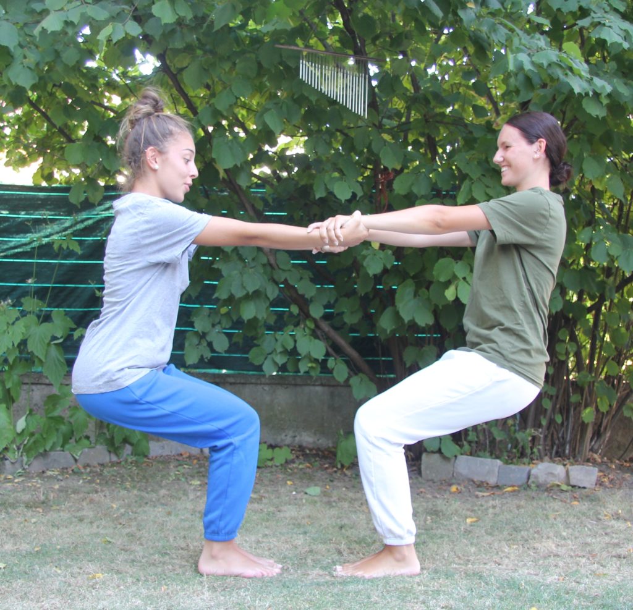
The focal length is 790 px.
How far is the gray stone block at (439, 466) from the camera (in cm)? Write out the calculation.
Edge pixels: (420, 466), (454, 466)
Physical size ≈ 24.0 cm
Size in pixels = 454 - 420 = 34 px
Distance from the camera = focal length * physical size / size in pixels = 790 * 24.0 / 34 = 557.6 cm
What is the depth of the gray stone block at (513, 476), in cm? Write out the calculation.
Edge pixels: (497, 474), (529, 474)
Physical size ≈ 22.5 cm
Size in pixels = 529 - 497 = 32 px
Distance from the camera = focal length * physical size / size in pixels = 790 * 22.5 / 32 = 555.5 cm
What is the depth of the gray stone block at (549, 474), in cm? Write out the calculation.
Edge pixels: (530, 473), (566, 476)
Physical size ≈ 25.8 cm
Size in pixels = sqrt((566 - 530)^2 + (476 - 473)^2) = 36 px
Distance from the camera = focal length * physical size / size in pixels = 790 * 25.8 / 36 = 566.2 cm
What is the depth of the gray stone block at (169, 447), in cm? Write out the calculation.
Edge pixels: (149, 449), (196, 449)
Physical size ≈ 37.4 cm
Size in pixels = 196 - 149 = 47 px
Distance from the camera = focal length * physical size / size in pixels = 790 * 37.4 / 47 = 628.6 cm
